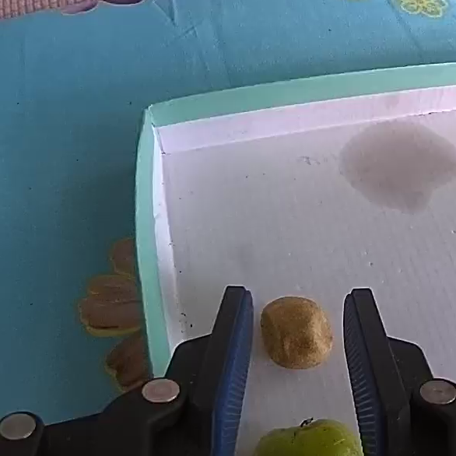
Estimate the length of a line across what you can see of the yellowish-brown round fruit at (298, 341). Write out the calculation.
Actual size ≈ 2.5 cm
Edges: (287, 296), (305, 368)
Size in pixels = √((305 - 287)² + (368 - 296)²) = 74 px
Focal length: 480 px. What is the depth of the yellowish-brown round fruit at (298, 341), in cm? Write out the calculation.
Depth = focal length · actual size / size in pixels = 480 · 2.5 / 74 = 16.2 cm
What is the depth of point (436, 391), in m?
0.075
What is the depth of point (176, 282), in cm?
17.9
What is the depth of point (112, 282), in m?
0.180
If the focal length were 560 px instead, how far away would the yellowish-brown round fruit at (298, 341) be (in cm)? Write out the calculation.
Depth = focal length · actual size / size in pixels = 560 · 2.5 / 74 = 18.9 cm
